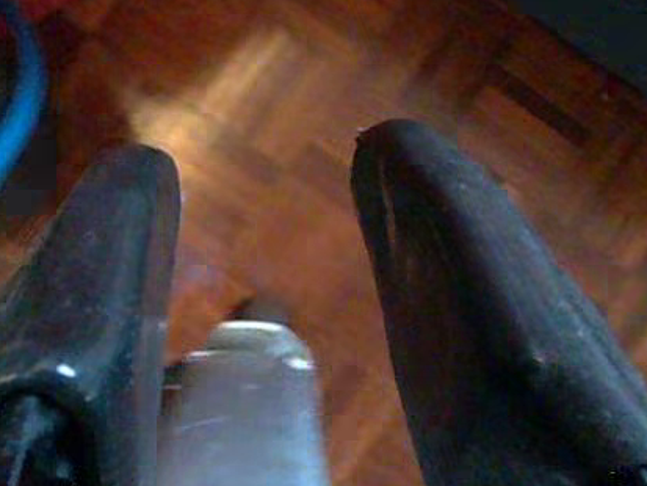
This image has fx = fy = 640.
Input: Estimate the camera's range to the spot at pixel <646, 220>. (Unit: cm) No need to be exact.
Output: 72 centimetres.
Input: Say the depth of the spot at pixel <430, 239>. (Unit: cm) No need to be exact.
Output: 7 centimetres.
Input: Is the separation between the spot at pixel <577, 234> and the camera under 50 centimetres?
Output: No.
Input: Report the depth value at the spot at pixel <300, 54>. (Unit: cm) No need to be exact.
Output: 67 centimetres.
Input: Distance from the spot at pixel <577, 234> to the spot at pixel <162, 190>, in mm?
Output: 704 millimetres.
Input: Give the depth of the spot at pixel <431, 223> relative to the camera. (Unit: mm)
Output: 71 millimetres.
